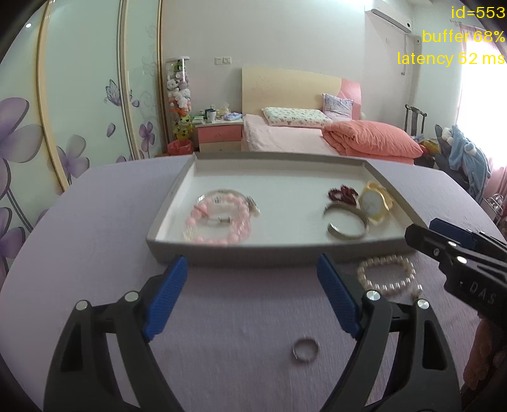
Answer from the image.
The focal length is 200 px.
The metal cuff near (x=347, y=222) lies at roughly 0.23m from the camera.
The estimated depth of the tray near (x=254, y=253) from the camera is 0.16m.
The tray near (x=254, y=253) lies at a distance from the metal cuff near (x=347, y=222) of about 0.14m.
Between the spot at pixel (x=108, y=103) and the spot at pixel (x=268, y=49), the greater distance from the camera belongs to the spot at pixel (x=268, y=49).
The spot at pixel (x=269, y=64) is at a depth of 1.70m.
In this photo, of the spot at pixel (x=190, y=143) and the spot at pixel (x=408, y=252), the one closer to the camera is the spot at pixel (x=408, y=252).
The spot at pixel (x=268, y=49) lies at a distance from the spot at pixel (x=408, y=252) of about 2.26m.
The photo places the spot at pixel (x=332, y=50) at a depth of 1.60m.
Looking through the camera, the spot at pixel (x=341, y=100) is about 1.84m away.
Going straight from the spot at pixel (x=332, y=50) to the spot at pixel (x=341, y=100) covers 0.68m.
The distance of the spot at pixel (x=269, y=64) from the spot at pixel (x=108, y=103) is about 1.66m.
